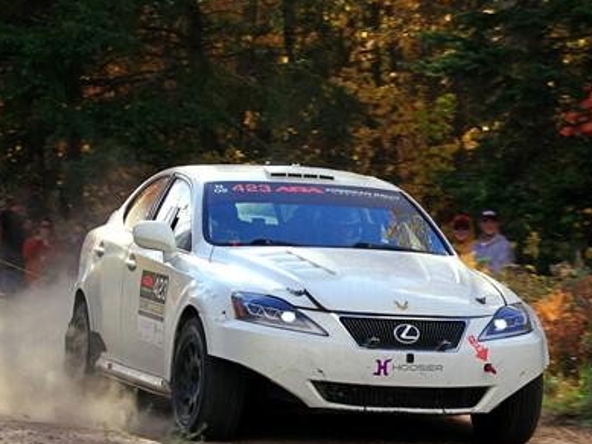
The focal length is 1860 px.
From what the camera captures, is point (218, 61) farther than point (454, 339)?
Yes

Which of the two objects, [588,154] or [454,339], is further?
[588,154]

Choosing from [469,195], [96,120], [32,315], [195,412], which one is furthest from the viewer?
[96,120]

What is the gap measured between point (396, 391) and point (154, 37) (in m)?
21.0

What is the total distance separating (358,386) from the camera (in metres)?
10.9

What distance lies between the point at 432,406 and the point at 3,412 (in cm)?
344

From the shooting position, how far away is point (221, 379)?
1080cm

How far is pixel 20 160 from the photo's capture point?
1198 inches

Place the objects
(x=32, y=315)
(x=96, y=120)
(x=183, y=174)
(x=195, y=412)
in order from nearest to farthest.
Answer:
1. (x=195, y=412)
2. (x=183, y=174)
3. (x=32, y=315)
4. (x=96, y=120)

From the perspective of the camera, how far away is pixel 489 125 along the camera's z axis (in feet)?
82.2

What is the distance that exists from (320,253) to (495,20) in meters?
12.9

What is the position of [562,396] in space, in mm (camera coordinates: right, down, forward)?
(2038, 1333, 14225)

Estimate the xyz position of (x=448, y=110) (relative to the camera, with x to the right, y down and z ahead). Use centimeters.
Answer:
(240, -177, 2950)

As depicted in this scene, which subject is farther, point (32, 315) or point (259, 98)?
point (259, 98)

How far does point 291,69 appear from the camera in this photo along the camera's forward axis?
1200 inches

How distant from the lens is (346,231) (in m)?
12.3

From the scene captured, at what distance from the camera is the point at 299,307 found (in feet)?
35.8

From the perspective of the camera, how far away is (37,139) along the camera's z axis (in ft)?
99.1

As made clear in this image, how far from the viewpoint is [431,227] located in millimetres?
12700

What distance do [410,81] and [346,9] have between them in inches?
72.5

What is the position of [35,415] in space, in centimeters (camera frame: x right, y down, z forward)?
(-180, 134, 1285)

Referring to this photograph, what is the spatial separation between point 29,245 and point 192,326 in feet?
45.4

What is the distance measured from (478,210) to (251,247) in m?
12.4
